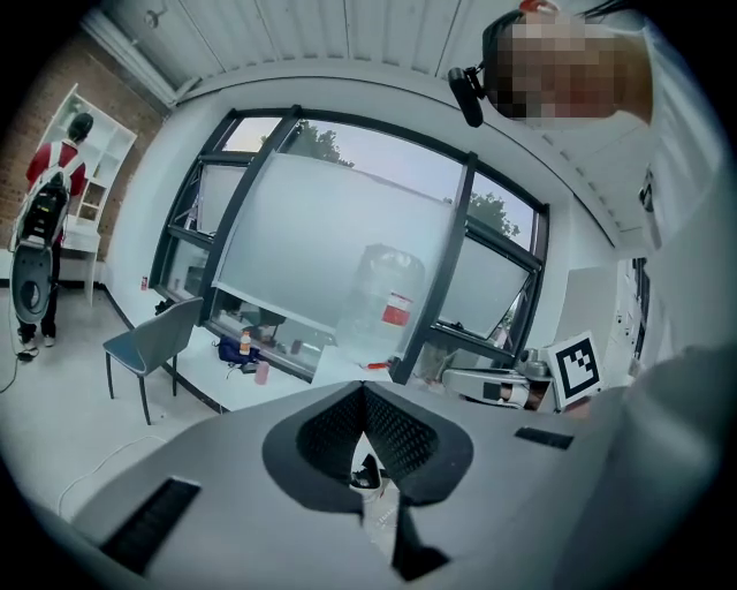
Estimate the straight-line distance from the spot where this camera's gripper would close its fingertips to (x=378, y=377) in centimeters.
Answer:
56.7

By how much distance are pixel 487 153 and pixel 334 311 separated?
1855 mm

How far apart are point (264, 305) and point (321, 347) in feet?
1.809

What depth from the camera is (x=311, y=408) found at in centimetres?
7.3

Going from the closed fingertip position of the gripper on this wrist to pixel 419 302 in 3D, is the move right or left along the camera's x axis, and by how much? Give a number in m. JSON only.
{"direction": "right", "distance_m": 0.364}

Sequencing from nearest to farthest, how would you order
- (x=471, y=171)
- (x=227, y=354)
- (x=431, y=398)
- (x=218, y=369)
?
(x=431, y=398), (x=218, y=369), (x=227, y=354), (x=471, y=171)

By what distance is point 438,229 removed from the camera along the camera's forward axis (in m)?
1.202

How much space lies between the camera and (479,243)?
1224 millimetres

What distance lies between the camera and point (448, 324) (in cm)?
133.3

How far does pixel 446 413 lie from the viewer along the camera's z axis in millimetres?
67

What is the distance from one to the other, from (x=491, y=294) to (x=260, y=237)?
76.98 inches

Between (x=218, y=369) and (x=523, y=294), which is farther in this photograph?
(x=523, y=294)

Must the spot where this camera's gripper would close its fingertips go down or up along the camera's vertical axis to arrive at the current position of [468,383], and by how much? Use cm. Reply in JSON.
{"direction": "down", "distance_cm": 4.5}

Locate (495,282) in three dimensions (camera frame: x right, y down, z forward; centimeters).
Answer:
(110.0, -10.6, 127.5)

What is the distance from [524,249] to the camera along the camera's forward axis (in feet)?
3.728

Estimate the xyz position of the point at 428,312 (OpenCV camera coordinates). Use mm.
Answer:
(426, 119, 1133)

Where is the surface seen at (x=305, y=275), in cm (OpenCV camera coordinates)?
(-44.0, -14.2, 123.3)

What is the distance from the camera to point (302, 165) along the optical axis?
4.004 feet

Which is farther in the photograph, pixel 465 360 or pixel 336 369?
pixel 465 360

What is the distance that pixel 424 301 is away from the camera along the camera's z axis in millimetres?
1169

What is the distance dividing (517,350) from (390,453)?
5.473 ft

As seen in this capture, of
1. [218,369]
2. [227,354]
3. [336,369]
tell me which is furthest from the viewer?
[227,354]

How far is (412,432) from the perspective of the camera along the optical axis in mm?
65

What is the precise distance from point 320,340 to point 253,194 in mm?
1370

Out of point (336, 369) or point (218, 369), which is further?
point (218, 369)

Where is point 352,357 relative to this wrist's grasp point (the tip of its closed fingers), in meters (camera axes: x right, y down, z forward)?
(-0.055, 0.175, 0.503)

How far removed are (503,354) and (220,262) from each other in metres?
2.465
